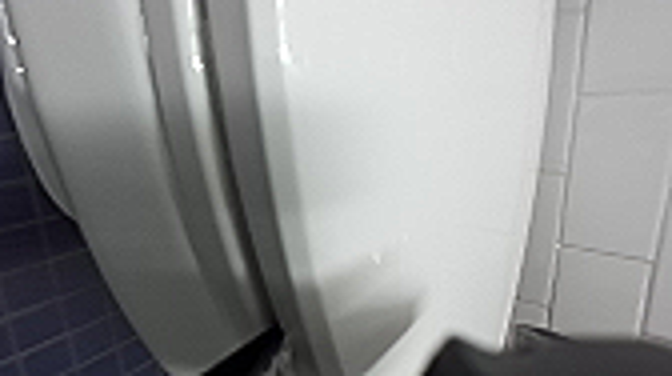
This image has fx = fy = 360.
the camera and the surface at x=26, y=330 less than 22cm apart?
No
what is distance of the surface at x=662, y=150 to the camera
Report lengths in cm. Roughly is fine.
33cm
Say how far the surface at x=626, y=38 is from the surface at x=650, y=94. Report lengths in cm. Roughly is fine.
6cm
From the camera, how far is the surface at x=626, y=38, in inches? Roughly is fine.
13in
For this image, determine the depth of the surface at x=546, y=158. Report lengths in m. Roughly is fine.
0.39m
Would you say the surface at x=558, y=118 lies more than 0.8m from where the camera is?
No
